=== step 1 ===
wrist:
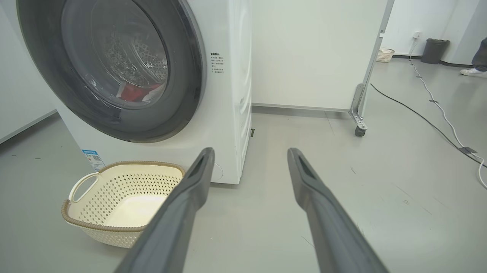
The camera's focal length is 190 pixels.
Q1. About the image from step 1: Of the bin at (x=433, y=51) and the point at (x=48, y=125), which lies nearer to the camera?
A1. The point at (x=48, y=125).

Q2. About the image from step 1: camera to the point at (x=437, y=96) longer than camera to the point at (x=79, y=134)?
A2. Yes.

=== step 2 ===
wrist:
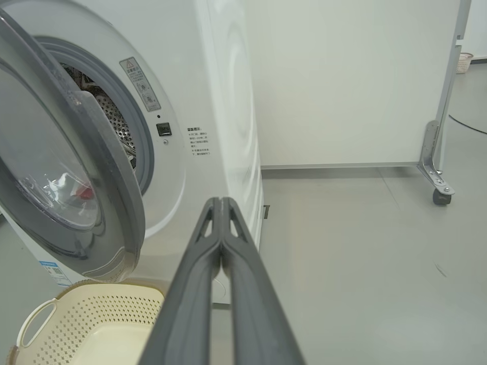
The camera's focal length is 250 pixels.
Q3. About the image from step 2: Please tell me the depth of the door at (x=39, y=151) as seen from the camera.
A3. 47.6 cm.

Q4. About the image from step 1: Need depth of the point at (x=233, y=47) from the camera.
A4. 42.4 cm.

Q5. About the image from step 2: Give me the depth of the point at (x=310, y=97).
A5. 90.0 cm.

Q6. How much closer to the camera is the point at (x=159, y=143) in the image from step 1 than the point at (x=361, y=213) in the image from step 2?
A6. 29.0 cm.

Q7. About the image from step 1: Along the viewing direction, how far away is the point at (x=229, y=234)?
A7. 56.2 cm.

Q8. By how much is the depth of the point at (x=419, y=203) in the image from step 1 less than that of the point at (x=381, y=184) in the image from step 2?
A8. 38.5 cm.

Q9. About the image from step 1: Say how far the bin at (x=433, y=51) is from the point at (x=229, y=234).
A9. 313.1 cm.

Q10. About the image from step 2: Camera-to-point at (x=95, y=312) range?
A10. 55.2 cm.

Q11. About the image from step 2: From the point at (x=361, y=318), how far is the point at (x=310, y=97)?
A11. 67.2 cm.

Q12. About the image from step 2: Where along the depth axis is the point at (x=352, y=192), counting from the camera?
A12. 99.9 cm.

